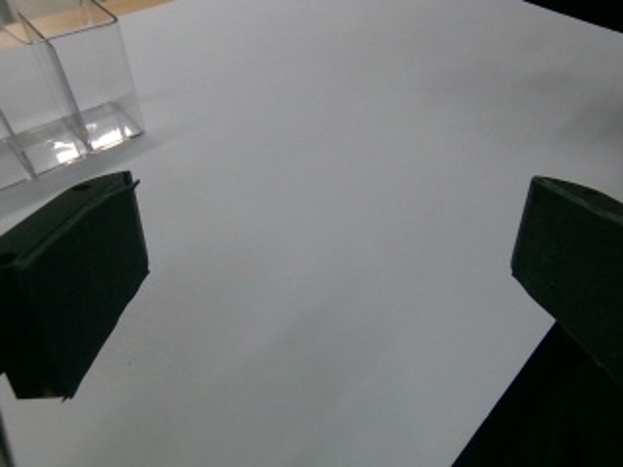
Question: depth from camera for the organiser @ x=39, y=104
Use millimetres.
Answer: About 259 mm from the camera.

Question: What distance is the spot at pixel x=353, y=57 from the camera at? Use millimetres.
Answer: Roughly 431 mm from the viewpoint.

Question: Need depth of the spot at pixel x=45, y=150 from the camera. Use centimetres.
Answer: I'd say 28.0 cm.

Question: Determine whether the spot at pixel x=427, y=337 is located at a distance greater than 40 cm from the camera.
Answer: no

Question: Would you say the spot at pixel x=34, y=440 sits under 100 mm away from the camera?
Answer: no

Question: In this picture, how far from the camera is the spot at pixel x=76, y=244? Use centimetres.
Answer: It's 7.1 cm away.

